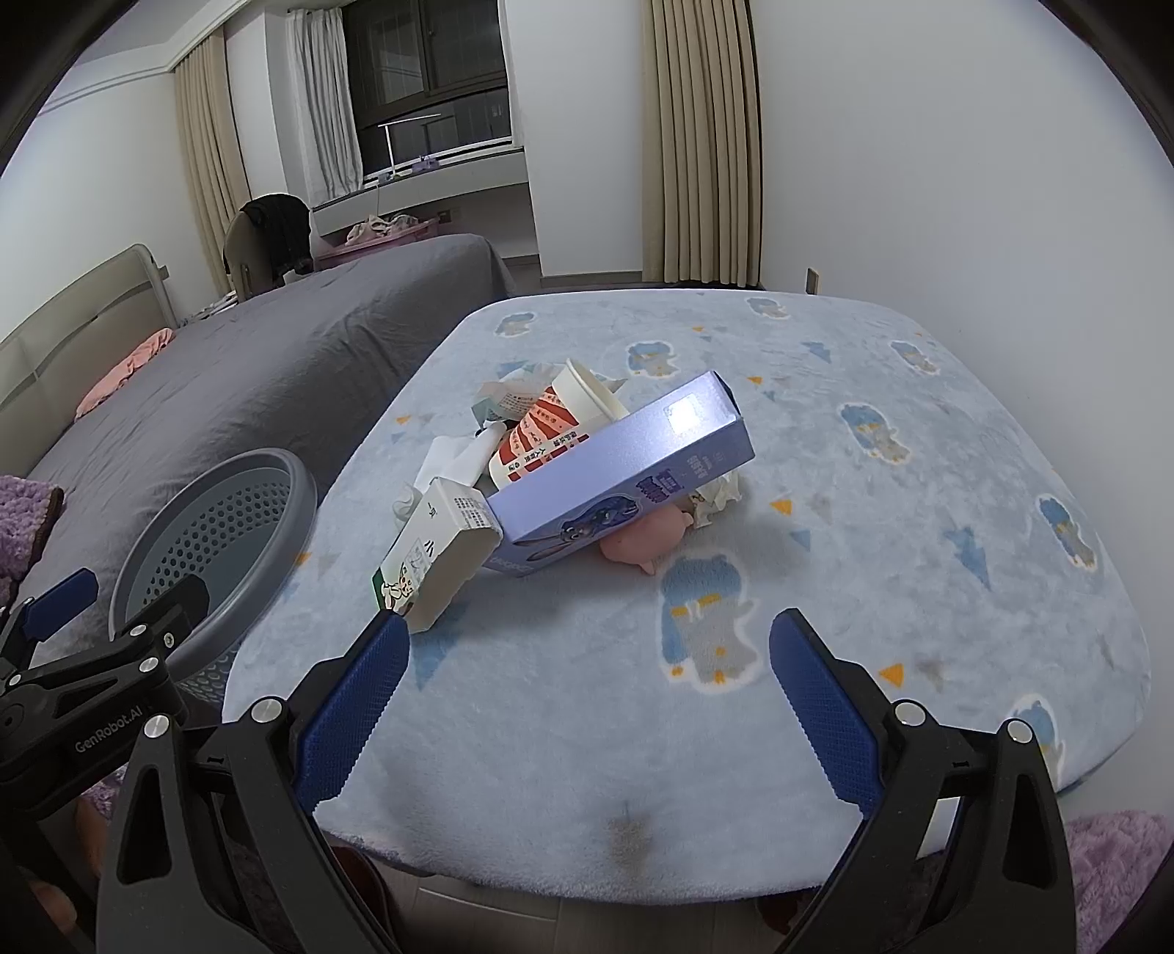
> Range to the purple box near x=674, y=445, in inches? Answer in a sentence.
The camera is separated from the purple box near x=674, y=445 by 7.7 in.
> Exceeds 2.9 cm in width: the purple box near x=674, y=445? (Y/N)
Y.
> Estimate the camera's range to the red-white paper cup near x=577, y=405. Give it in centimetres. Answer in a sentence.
The z-distance from the camera to the red-white paper cup near x=577, y=405 is 23.7 cm.
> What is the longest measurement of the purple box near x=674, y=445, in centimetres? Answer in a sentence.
The true length of the purple box near x=674, y=445, not its pixel size, is 12.6 cm.
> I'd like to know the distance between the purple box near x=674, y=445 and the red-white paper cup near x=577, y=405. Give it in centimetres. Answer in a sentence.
The estimated distance from the red-white paper cup near x=577, y=405 to the purple box near x=674, y=445 is 6.7 cm.
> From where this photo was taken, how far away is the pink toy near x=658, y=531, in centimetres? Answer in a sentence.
The estimated depth of the pink toy near x=658, y=531 from the camera is 23.8 cm.
